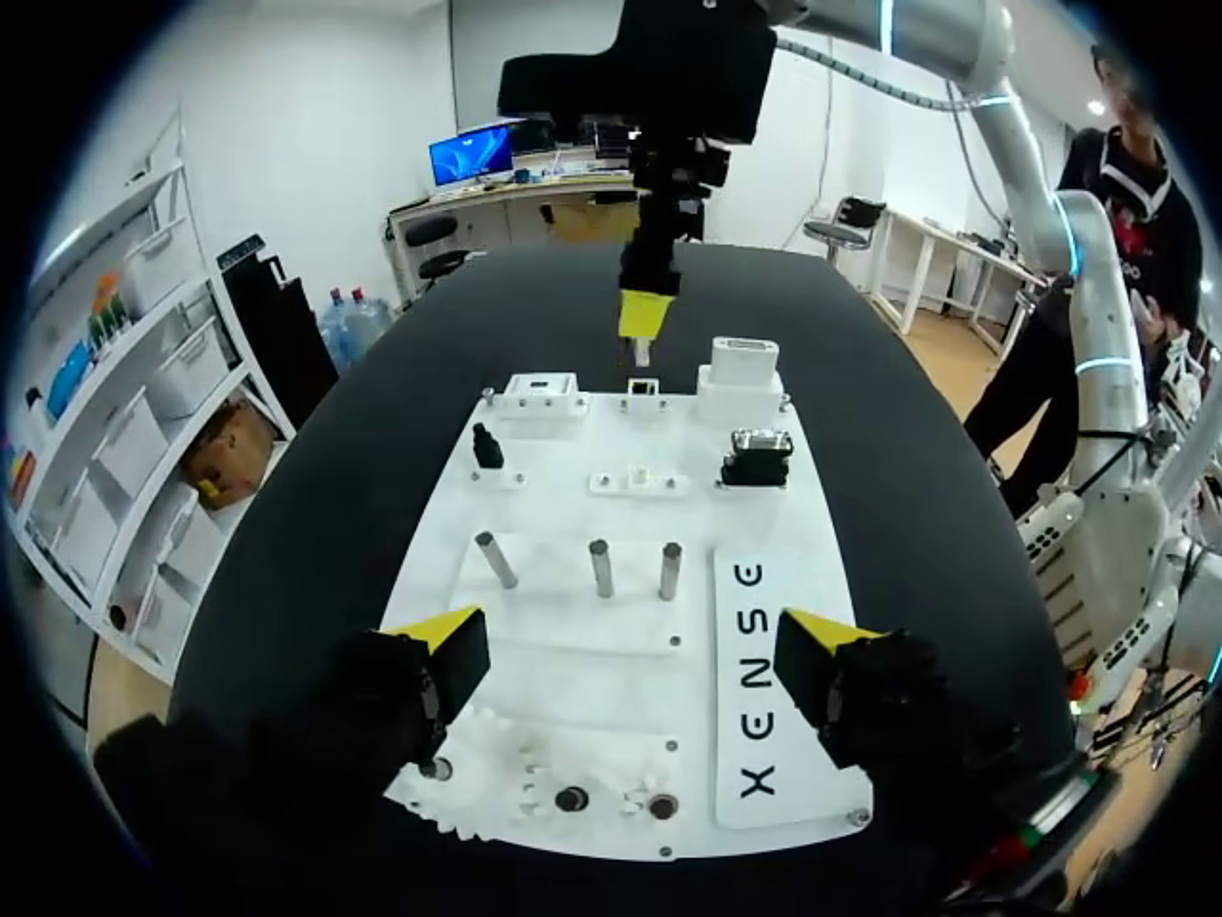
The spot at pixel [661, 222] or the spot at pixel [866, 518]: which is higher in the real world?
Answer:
the spot at pixel [661, 222]
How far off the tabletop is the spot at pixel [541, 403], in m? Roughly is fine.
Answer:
0.02 m
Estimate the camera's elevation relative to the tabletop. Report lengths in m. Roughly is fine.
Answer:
0.19 m
